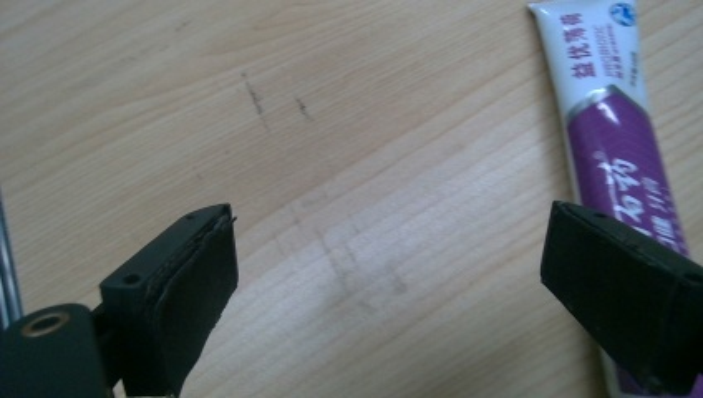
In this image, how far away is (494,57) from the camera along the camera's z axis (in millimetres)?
179

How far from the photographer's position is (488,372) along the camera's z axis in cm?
13.9

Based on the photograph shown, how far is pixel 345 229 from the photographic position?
164 mm

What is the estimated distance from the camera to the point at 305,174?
17.5cm

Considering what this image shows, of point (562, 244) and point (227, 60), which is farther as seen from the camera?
point (227, 60)

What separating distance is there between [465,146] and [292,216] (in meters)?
0.09

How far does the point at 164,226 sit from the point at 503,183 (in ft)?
0.53

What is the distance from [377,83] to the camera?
184 millimetres

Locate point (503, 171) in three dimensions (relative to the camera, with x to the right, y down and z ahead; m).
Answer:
(0.068, -0.012, 0.161)

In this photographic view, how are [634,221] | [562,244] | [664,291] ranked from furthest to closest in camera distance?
1. [634,221]
2. [562,244]
3. [664,291]

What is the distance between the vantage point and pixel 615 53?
6.00 inches

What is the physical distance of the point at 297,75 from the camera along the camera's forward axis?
194mm

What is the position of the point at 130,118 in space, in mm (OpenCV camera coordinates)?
(-126, -46, 202)

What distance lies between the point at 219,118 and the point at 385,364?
0.15 m

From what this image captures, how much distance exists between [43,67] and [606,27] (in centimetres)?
31.3

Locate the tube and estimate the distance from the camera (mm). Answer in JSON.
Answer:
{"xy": [610, 141], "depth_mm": 137}

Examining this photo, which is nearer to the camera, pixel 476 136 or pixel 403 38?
pixel 476 136

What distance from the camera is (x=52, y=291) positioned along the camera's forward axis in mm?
178
